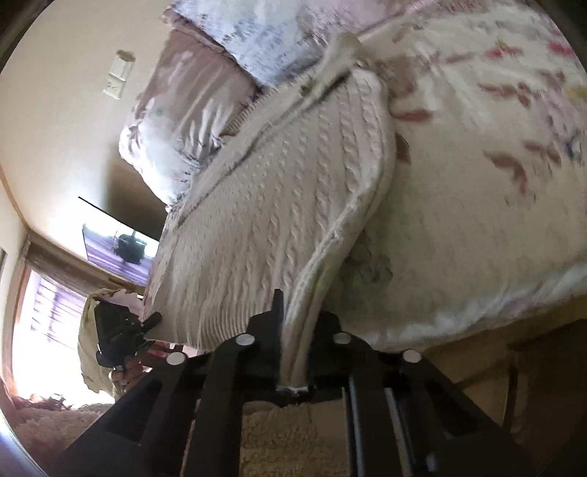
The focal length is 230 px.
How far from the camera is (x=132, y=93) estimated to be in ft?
1.677

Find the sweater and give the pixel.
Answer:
[264, 206]

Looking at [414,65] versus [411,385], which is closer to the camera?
[411,385]

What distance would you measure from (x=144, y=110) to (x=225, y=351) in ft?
2.030

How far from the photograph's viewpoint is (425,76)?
141 millimetres

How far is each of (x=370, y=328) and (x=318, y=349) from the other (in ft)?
0.144

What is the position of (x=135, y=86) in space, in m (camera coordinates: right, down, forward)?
(-0.540, -0.516, 0.494)

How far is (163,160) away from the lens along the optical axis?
20.45 inches

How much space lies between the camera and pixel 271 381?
0.209ft

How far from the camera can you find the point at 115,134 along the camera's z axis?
0.633 m

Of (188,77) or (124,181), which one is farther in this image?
(124,181)

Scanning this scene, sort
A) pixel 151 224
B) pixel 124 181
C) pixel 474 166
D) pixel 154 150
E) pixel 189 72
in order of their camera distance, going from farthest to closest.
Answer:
1. pixel 151 224
2. pixel 124 181
3. pixel 154 150
4. pixel 189 72
5. pixel 474 166

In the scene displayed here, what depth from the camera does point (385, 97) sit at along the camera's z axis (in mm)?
154

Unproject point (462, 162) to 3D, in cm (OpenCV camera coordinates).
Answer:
(9.7, -4.3, 9.8)

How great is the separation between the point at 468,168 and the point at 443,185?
0.020 metres

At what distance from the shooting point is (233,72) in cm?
40.1

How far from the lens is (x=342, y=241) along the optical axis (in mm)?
102

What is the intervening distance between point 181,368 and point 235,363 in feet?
0.064
